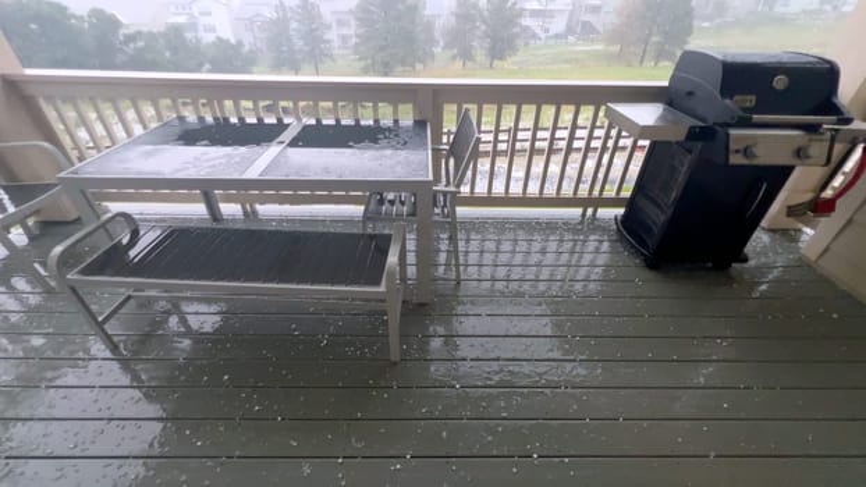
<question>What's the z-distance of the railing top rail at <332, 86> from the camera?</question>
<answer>6.8 ft</answer>
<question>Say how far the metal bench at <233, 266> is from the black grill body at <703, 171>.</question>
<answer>6.4 ft</answer>
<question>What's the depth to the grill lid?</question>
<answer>5.3 ft</answer>
